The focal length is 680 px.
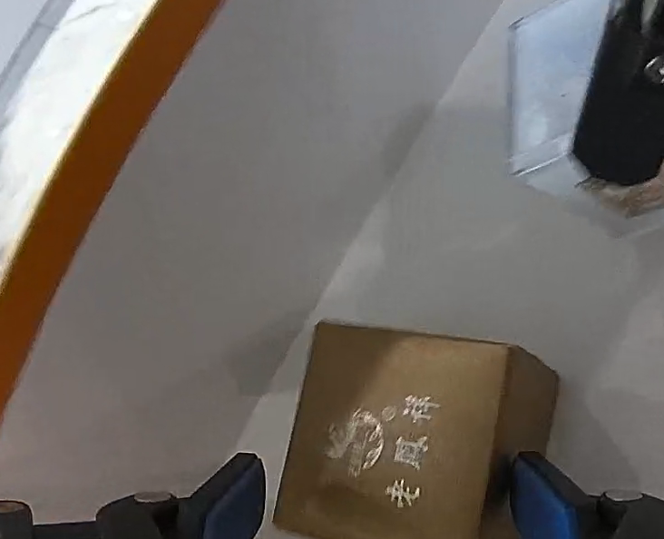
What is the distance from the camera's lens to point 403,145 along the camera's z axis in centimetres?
22.4

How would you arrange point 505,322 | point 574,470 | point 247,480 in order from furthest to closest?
point 505,322 > point 574,470 > point 247,480

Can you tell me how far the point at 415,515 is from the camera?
12.9 centimetres

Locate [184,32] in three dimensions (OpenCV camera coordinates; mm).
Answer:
(-41, -65, 175)

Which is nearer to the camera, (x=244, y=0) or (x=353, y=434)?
(x=353, y=434)

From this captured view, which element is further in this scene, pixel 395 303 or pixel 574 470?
pixel 395 303

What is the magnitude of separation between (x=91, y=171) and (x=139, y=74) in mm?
28

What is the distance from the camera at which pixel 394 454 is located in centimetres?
13.7

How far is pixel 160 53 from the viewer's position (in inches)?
6.80

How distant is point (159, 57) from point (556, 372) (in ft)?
0.451

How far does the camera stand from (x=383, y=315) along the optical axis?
21.1 centimetres

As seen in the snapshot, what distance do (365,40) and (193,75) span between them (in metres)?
0.058

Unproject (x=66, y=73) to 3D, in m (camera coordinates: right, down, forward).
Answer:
(-0.169, -0.124, 0.394)

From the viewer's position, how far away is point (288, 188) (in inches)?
8.14

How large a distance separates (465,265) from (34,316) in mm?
125

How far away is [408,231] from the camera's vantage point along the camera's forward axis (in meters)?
0.216

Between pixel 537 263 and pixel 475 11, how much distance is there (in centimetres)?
9.6

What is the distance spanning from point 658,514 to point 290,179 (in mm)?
149

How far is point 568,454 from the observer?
6.58 inches

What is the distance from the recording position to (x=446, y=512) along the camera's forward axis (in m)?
0.127

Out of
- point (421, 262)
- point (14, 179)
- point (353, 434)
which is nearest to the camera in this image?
point (353, 434)

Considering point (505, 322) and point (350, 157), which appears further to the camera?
point (350, 157)

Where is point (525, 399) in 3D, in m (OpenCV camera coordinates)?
(0.042, 0.029, 0.143)
